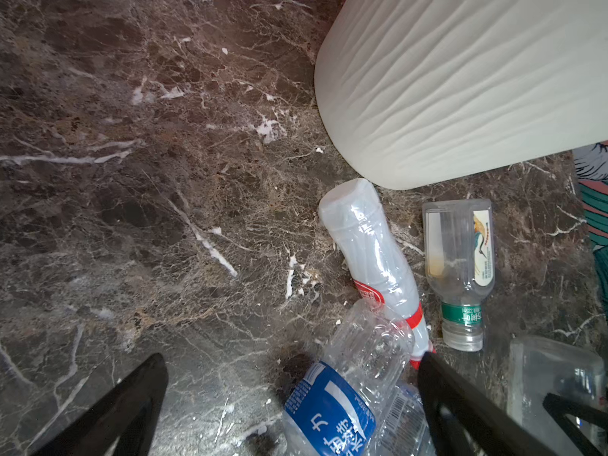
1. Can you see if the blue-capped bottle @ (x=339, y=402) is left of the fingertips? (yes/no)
No.
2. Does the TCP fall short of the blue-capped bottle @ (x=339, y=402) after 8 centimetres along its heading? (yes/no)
No.
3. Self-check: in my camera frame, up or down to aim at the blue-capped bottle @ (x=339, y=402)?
Down.
